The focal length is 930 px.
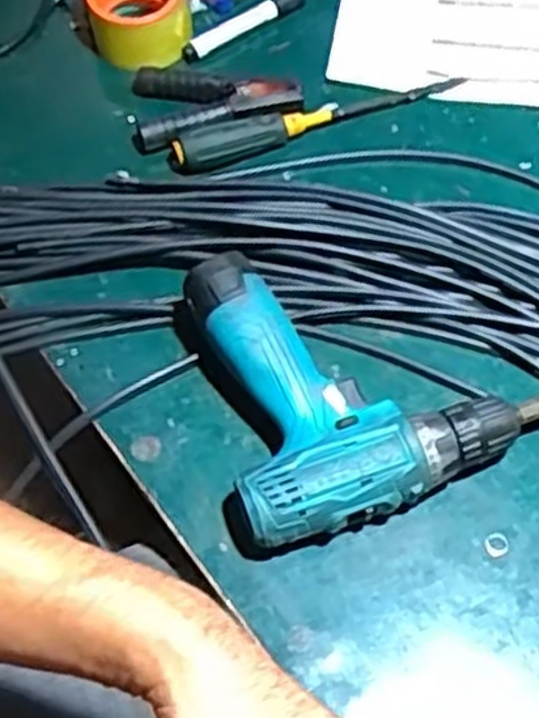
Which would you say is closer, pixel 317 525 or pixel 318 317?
pixel 317 525

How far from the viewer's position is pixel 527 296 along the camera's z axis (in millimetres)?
670

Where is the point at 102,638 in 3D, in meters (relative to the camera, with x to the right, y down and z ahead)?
(-0.065, 0.110, 0.367)

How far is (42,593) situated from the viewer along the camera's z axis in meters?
0.370

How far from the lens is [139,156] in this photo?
0.756 m

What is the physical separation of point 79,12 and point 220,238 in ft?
0.938

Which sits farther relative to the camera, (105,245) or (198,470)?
(105,245)

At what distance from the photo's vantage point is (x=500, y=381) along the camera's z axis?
639 mm

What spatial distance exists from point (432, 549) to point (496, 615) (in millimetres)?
55

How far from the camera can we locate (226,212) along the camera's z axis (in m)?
0.700

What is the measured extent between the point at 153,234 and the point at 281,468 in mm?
222

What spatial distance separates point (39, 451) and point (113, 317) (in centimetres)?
11.0

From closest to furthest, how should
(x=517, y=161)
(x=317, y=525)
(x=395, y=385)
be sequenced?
(x=317, y=525) → (x=395, y=385) → (x=517, y=161)

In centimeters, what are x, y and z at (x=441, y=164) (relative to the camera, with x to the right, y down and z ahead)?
(14.1, -15.9, 75.2)

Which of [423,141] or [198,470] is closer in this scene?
[198,470]

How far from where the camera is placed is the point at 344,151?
760 mm

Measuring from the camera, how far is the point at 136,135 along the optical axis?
75.3 cm

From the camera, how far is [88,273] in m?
0.687

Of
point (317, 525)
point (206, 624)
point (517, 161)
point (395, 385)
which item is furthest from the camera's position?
point (517, 161)

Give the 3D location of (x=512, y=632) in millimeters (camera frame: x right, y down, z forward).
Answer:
(146, 164, 552)

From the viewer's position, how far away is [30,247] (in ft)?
2.264

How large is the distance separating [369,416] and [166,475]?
13.8 centimetres

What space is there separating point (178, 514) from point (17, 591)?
230 mm
